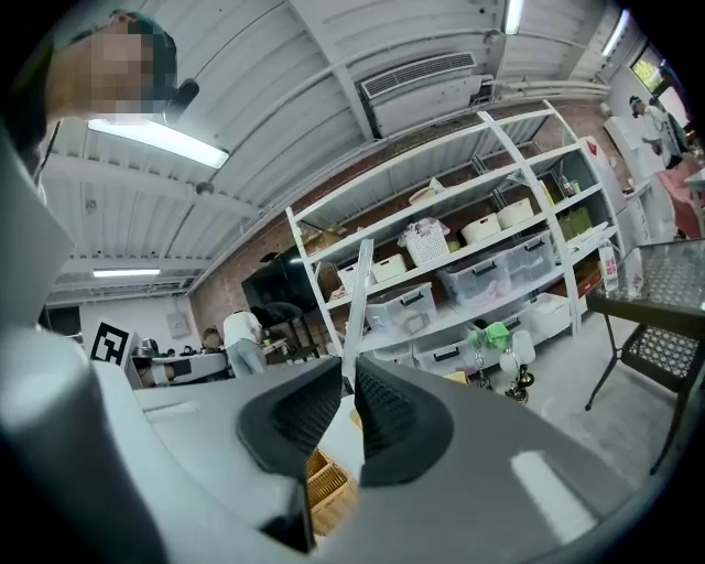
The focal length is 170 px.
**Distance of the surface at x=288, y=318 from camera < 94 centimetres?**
No.

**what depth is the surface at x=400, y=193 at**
Somewhere near 160 centimetres.

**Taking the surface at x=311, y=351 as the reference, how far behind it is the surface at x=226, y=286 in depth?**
Depth difference is 120 centimetres.

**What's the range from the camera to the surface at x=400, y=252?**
Roughly 169 centimetres.

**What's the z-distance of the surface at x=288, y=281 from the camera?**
The surface at x=288, y=281 sits about 168 centimetres away.

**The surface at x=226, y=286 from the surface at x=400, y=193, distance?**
Estimated: 332 centimetres.

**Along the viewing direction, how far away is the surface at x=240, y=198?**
I'd estimate 204 centimetres.

